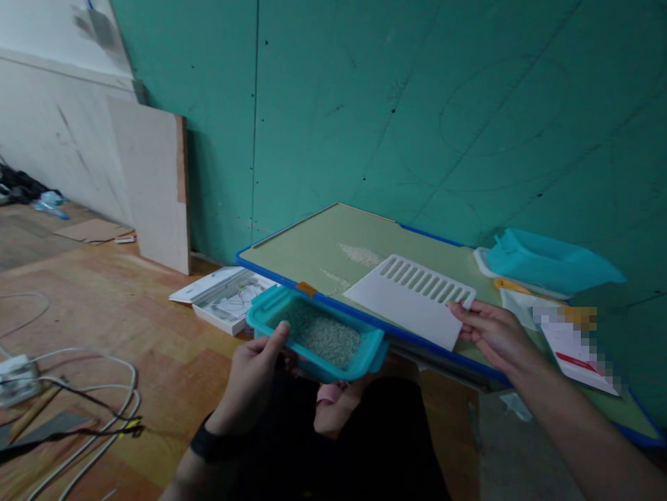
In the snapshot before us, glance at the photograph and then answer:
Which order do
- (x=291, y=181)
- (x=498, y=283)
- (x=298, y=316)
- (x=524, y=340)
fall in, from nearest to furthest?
1. (x=524, y=340)
2. (x=298, y=316)
3. (x=498, y=283)
4. (x=291, y=181)

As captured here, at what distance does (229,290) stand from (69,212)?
5.253ft

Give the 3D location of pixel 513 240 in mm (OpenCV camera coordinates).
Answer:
(401, -30, 494)

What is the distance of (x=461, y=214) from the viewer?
59.4cm

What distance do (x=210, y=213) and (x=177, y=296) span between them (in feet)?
1.810

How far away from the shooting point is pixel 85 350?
32.35 inches

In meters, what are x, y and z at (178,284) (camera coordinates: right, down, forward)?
(-0.836, 0.238, 1.147)

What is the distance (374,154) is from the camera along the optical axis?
0.574 m

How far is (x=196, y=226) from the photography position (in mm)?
1195

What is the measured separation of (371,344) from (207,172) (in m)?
1.021

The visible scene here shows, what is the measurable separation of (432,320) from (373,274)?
0.120 metres

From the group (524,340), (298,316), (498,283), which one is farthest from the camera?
(498,283)

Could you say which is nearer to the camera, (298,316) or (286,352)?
(286,352)

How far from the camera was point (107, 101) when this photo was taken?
0.754 metres

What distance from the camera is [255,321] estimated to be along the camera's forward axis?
0.308 meters

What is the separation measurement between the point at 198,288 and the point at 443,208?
1119mm

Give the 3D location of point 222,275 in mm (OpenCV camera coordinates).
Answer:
(-586, 174, 1132)

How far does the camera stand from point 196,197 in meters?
1.032

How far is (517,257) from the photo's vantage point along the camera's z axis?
0.472 m

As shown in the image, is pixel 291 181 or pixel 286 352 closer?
pixel 286 352

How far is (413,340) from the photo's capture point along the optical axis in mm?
329

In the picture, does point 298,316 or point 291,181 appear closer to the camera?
point 298,316

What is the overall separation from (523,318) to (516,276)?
4.92 inches
